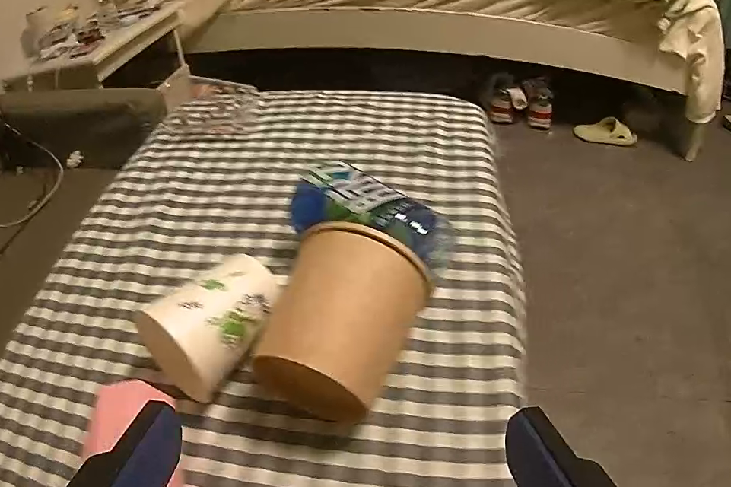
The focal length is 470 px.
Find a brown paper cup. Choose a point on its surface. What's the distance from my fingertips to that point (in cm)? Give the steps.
Where the fingertips would meet: at (348, 410), depth ≈ 12.9 cm
Brown paper cup: at (330, 345), depth ≈ 23.2 cm
Ahead = object depth − fingertip depth = 23.2 − 12.9 = 10.3 cm
Right of the fingertips ≈ -0.8 cm
Down from the fingertips ≈ -0.4 cm
Straight-line distance = √(ahead² + right² + down²) = √(10.3² + (-0.8)² + (-0.4)²) = 10.3 cm
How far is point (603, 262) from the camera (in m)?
1.05
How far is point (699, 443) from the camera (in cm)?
70.4
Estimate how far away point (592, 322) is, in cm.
93.5
